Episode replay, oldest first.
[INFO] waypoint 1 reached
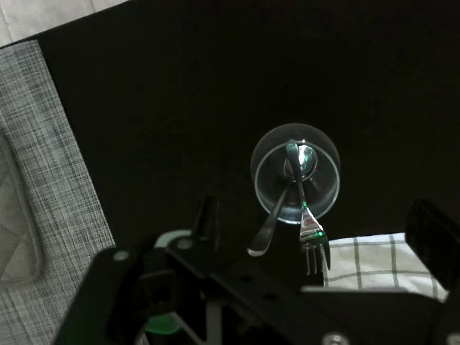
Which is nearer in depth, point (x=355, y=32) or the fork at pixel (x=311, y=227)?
the fork at pixel (x=311, y=227)
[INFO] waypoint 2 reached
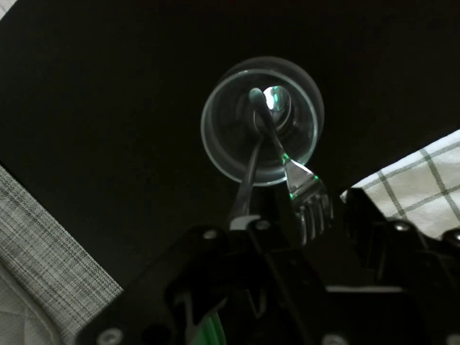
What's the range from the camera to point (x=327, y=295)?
82 mm
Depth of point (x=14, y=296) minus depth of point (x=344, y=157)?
89 mm
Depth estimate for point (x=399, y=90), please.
289 mm
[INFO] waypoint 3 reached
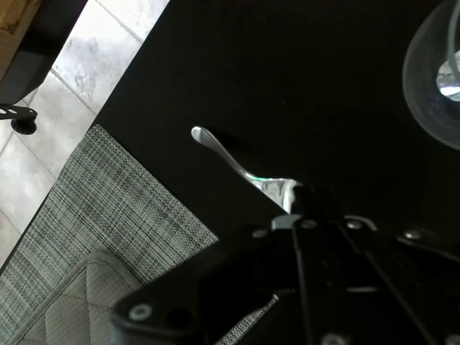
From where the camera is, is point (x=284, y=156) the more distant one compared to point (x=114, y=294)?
nope
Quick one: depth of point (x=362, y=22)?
238 mm
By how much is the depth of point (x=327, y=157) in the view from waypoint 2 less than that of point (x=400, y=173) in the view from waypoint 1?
62 mm
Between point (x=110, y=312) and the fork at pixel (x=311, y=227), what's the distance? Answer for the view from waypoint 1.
231 mm
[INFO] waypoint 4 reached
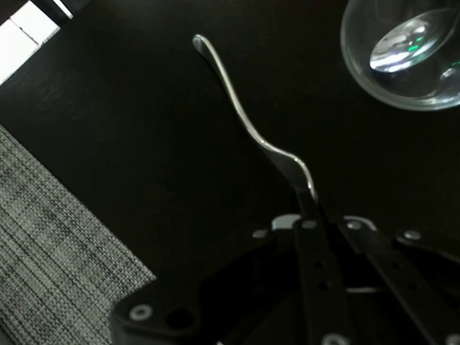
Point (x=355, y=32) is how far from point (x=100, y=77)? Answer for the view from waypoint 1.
285 mm
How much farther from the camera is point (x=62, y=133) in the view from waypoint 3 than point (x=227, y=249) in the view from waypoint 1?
916 mm
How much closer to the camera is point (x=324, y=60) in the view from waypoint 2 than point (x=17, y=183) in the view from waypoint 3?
1152 mm
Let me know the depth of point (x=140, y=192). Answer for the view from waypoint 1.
431 mm
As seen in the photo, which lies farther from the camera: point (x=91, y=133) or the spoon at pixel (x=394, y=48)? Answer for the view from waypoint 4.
point (x=91, y=133)
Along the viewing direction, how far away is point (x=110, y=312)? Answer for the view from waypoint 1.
85 mm
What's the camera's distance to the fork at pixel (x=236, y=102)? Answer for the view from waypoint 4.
234 mm
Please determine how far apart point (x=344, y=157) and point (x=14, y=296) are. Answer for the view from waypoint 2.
383 mm
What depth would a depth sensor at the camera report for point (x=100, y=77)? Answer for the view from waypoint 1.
413 mm
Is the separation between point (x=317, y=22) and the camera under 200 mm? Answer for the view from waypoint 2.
nope
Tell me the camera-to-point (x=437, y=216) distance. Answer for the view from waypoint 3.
230 mm
